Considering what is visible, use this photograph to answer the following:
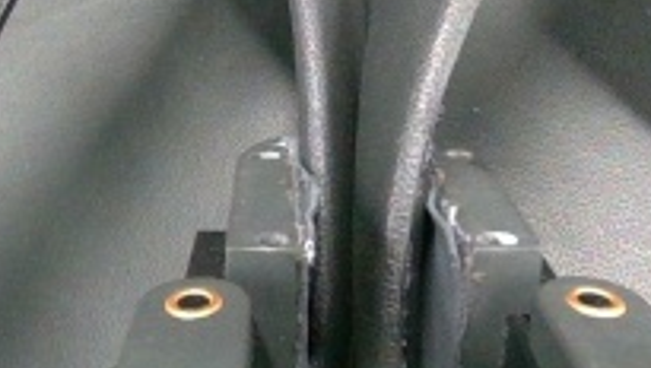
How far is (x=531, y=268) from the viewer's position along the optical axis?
0.242 feet

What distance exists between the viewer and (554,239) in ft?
0.35

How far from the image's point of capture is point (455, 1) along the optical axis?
0.08m

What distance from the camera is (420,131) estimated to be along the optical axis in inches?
3.37

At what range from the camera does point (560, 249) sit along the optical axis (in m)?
0.11
